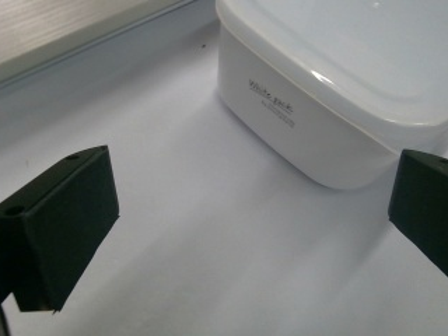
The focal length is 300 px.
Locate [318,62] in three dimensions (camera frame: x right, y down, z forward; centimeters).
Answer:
(3.4, -3.8, 10.8)

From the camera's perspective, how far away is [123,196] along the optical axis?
146mm

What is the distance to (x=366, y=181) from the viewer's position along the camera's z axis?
5.70 inches

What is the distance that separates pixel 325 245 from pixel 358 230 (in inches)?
0.78

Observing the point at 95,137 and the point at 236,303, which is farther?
the point at 95,137

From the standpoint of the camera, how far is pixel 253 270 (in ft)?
0.441

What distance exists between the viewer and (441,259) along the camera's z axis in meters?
0.073

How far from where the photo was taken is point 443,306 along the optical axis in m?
0.133

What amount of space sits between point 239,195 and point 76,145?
8.7 cm

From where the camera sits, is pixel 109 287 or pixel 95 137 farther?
pixel 95 137

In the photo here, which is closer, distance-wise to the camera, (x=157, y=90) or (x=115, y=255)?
(x=115, y=255)

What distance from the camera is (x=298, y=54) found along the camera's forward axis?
0.109 meters

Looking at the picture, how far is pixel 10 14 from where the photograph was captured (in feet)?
0.597

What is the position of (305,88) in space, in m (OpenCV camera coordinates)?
(0.030, -0.029, 0.110)

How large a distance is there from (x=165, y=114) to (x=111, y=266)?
0.086 metres

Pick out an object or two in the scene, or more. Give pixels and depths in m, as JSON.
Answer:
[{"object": "white lidded plastic box", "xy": [361, 77], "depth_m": 0.107}]

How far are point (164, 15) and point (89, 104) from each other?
90mm

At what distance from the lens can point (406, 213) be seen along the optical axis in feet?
0.275
